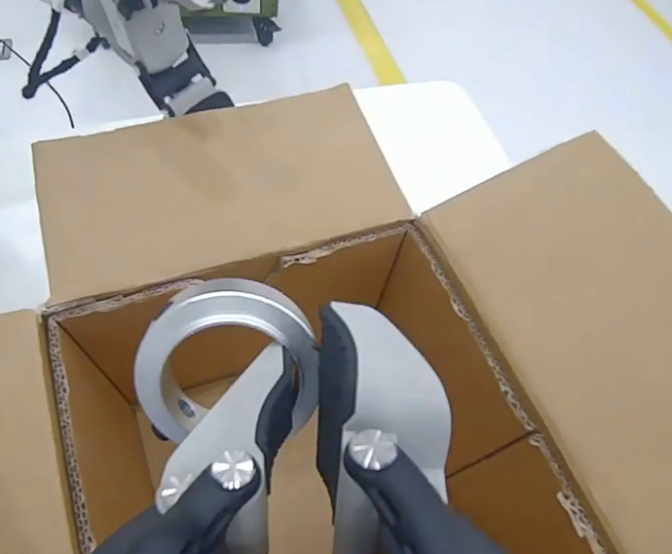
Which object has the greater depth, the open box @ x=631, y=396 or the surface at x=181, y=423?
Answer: the open box @ x=631, y=396
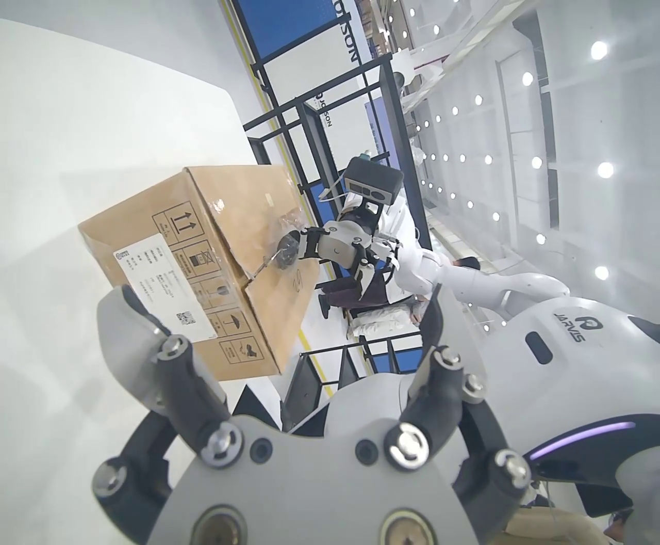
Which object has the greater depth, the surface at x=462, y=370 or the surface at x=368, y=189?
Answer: the surface at x=368, y=189
